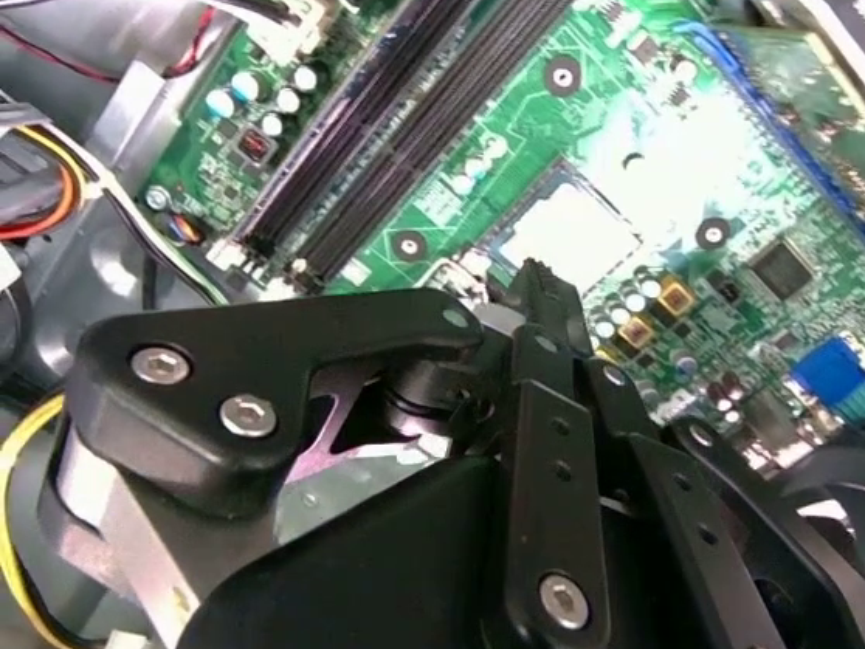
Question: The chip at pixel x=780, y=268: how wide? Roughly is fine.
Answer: approx. 15 millimetres

